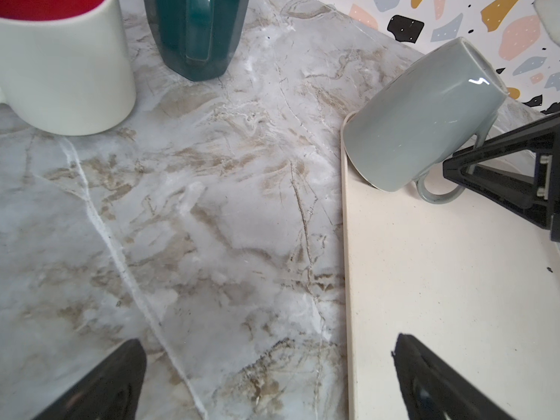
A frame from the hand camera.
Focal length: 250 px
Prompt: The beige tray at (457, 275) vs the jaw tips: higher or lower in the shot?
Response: In the shot, the beige tray at (457, 275) appears higher than the jaw tips.

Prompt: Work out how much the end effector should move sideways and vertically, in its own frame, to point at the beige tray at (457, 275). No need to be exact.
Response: Move the gripper 7 in right and 3 in down.

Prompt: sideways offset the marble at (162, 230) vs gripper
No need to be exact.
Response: Probably 3 in left.

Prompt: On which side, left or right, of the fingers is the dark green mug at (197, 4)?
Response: left

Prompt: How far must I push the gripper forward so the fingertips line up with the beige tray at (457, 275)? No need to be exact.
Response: Still 5 in.

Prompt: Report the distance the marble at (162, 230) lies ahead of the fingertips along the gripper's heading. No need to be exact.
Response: 4 in along the approach axis.

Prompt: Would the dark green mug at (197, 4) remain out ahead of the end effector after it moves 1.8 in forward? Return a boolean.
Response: True

